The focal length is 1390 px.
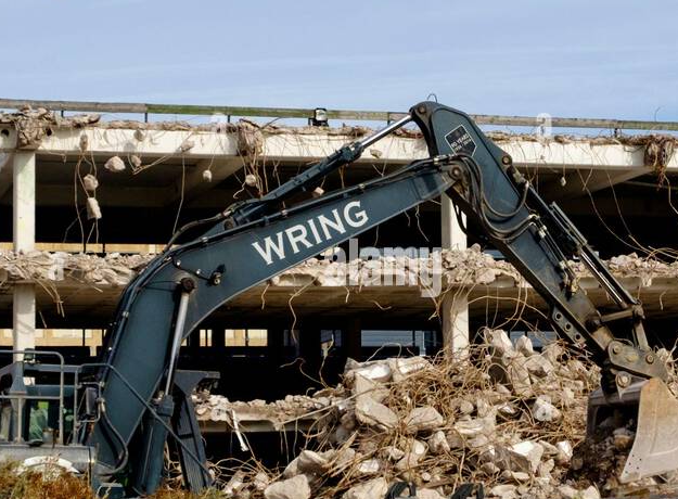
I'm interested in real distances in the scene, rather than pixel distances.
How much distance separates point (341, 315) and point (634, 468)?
13872 mm

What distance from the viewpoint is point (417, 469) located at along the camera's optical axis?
19.2 meters

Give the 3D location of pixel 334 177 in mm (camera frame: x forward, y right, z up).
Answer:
(30039, -90, 1546)

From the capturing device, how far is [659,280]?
999 inches

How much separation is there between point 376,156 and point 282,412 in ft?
18.5

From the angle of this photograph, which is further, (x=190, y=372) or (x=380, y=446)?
(x=380, y=446)

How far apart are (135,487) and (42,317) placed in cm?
1507

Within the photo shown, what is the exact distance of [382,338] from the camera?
34509 mm

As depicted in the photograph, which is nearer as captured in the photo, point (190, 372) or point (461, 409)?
point (190, 372)

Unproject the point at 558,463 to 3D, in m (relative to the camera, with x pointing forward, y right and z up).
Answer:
(19.10, 3.04, -2.97)

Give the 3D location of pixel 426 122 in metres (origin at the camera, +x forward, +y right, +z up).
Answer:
(15.54, 0.98, 1.42)

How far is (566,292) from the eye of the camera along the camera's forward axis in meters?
15.9

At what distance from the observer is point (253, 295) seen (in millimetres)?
24706

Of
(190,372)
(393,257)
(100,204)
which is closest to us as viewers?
(190,372)

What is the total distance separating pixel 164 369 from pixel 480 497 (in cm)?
344

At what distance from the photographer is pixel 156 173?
89.4 ft

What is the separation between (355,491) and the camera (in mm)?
18303

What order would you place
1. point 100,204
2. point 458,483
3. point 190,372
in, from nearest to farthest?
point 190,372, point 458,483, point 100,204

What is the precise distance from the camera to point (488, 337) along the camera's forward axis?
888 inches

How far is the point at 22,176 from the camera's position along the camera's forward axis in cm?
2459

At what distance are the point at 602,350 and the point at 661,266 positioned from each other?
1013 centimetres

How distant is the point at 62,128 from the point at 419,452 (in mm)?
9185

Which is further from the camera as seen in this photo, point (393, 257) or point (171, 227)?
point (171, 227)
